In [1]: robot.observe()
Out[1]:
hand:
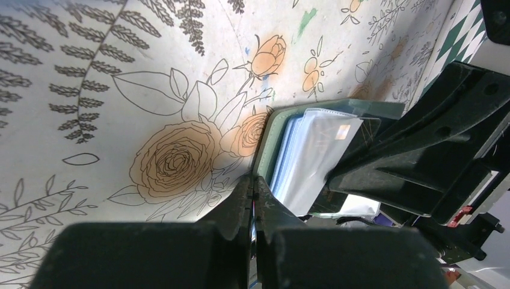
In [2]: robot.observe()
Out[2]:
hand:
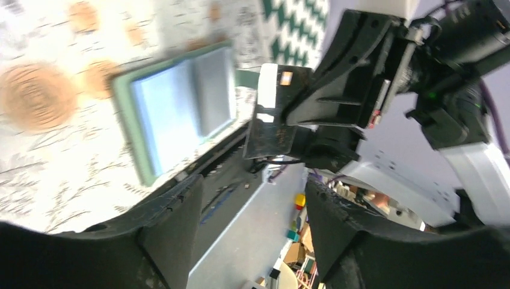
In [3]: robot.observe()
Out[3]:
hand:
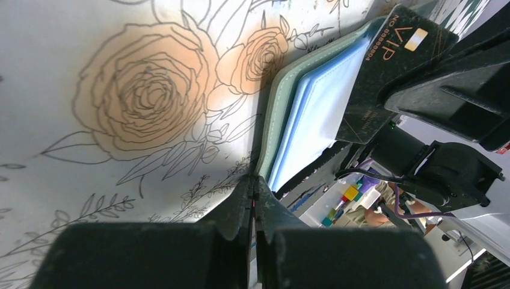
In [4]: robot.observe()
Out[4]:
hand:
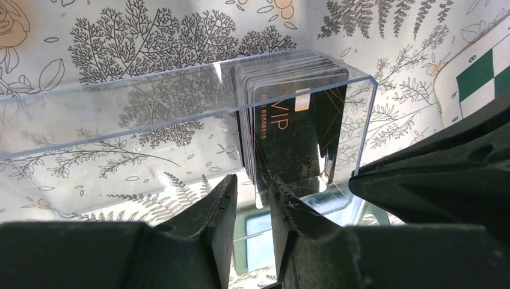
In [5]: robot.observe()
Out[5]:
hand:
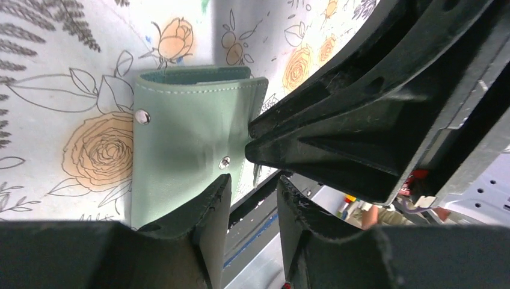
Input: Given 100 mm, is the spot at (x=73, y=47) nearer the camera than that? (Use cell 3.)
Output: yes
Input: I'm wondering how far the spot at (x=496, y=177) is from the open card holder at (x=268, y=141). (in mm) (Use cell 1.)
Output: 148 mm
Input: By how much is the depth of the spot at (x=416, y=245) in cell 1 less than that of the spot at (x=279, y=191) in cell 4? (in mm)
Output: 81 mm
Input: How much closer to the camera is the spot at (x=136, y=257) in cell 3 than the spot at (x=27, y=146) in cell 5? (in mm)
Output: 59 mm
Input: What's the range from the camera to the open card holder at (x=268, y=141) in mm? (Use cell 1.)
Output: 137 mm
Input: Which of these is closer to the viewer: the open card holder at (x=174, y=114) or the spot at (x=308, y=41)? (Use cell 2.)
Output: the open card holder at (x=174, y=114)
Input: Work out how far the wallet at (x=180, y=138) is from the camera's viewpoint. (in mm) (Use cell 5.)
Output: 124 mm
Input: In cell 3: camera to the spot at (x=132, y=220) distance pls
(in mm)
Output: 96 mm
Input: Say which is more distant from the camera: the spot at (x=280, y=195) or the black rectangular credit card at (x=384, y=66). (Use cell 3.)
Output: the spot at (x=280, y=195)
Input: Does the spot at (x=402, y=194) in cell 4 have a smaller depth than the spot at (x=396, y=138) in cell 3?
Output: yes
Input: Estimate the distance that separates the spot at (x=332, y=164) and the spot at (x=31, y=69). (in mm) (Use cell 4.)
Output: 176 mm
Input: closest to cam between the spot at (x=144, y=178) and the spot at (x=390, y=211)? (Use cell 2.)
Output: the spot at (x=144, y=178)
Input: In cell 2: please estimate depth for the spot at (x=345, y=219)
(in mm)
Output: 84 mm
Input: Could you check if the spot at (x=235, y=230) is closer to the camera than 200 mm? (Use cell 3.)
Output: yes
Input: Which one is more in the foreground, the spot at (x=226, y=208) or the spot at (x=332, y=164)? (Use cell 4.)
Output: the spot at (x=226, y=208)
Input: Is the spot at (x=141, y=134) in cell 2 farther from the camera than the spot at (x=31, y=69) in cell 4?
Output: yes
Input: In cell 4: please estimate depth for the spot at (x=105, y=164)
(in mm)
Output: 171 mm
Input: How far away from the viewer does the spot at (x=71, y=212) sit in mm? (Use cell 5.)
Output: 116 mm
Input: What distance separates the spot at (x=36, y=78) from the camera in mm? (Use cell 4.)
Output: 133 mm
